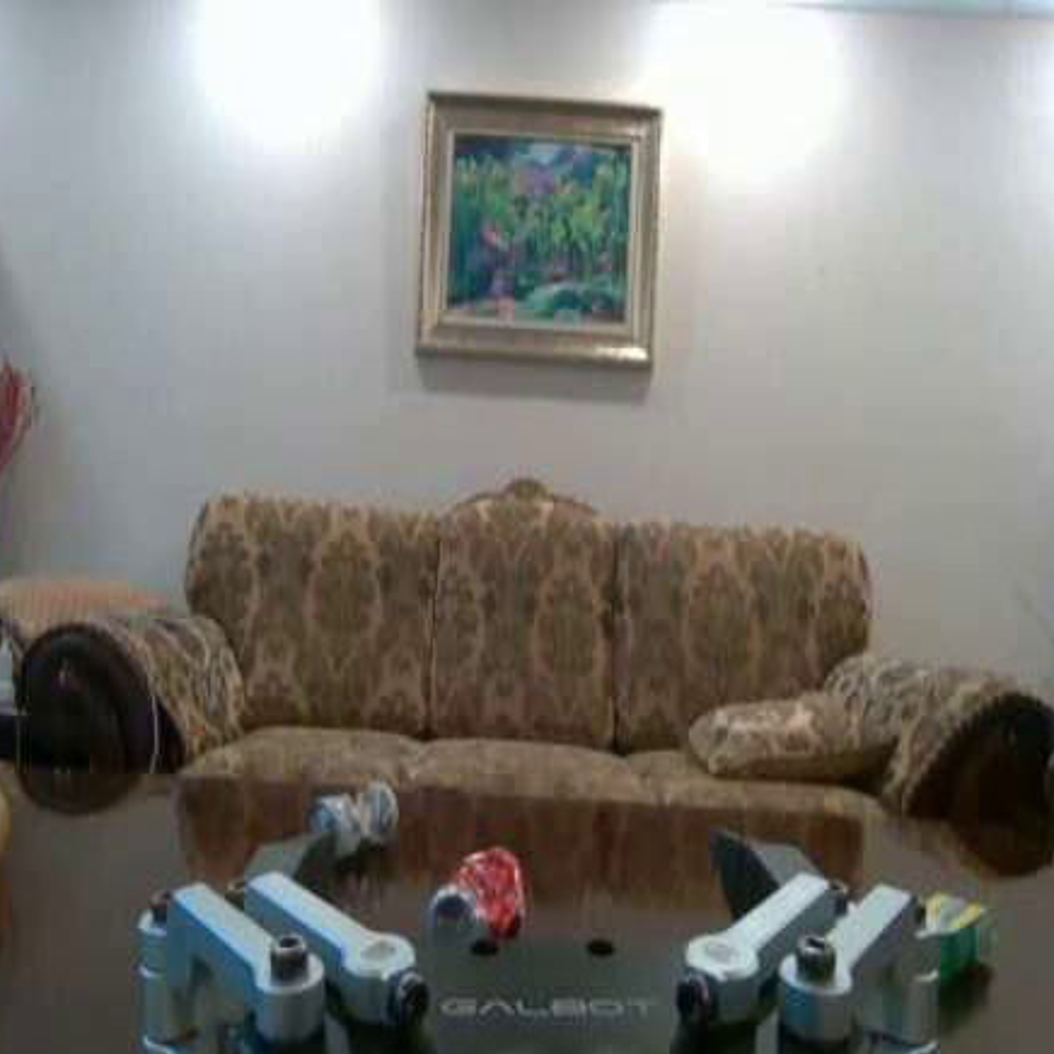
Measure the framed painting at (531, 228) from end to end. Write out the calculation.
True size ~ 78.0 cm
Opposite edges: (423, 223), (655, 234)
Apparent size = sqrt((655 - 423)**2 + (234 - 223)**2) = 232 px
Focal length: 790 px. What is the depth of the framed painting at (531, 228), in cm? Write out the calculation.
Distance from the camera = focal length * true size / apparent size = 790 * 78.0 / 232 = 265.6 cm
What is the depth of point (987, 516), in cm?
262.6
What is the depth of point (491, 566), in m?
2.349
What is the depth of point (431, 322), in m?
2.643
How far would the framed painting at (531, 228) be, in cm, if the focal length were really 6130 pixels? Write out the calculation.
Distance from the camera = focal length * true size / apparent size = 6130 * 78.0 / 232 = 2060.9 cm
